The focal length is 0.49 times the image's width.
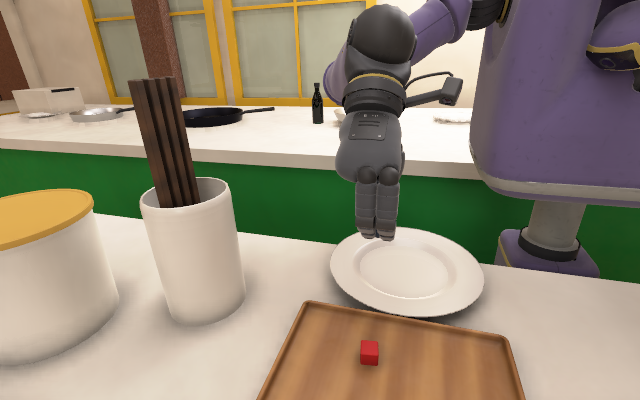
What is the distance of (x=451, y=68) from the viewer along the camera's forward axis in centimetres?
229.2

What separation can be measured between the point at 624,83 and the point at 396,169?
53.1 cm

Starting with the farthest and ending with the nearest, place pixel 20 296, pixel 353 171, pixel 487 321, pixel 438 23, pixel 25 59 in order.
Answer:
pixel 25 59, pixel 438 23, pixel 487 321, pixel 20 296, pixel 353 171

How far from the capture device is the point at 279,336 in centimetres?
45.3

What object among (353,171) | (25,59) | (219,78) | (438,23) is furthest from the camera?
(25,59)

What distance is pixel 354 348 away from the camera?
1.389 ft

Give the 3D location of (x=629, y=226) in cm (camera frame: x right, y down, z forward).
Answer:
(103.2, 8.8, 107.7)

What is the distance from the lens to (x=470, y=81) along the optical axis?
7.515ft

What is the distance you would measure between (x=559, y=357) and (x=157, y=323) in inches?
21.70

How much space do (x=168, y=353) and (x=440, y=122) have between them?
1711 millimetres

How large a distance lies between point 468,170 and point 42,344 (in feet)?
3.840

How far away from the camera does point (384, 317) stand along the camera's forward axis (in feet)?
1.508

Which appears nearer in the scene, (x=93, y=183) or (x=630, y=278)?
(x=630, y=278)

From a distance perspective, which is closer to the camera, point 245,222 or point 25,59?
point 245,222

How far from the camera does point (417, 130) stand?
1608mm

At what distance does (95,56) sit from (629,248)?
4.077 m

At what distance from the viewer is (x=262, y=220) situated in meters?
1.503

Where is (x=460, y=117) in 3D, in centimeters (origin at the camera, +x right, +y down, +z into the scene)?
(78.5, -46.1, 180.3)

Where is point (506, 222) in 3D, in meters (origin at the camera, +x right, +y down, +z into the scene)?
(0.686, 0.083, 1.187)

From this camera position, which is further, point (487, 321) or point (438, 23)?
point (438, 23)

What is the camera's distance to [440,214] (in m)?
1.247

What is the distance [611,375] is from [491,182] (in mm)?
369

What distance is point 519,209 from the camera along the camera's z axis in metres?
1.155
